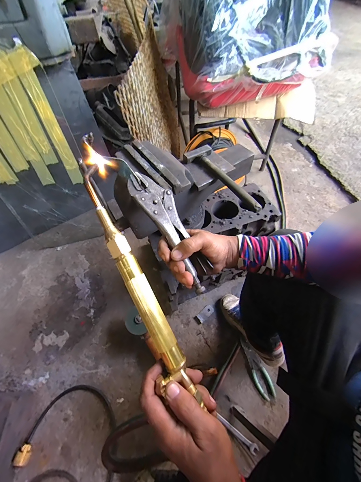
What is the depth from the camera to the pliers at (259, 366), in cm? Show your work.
Edges: (240, 338), (272, 401)
Actual size parallel to the image plane ~ 24.3 cm
Size in the image = sqrt((272 - 240)**2 + (401 - 338)**2) = 71 px
Focal length ~ 200 px
Depth = focal length * actual size / size in the image = 200 * 24.3 / 71 = 68.5 cm
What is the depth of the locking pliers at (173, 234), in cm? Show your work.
Edges: (128, 178), (205, 290)
Actual size parallel to the image plane ~ 22.1 cm
Size in the image = sqrt((205 - 128)**2 + (290 - 178)**2) = 136 px
Depth = focal length * actual size / size in the image = 200 * 22.1 / 136 = 32.5 cm
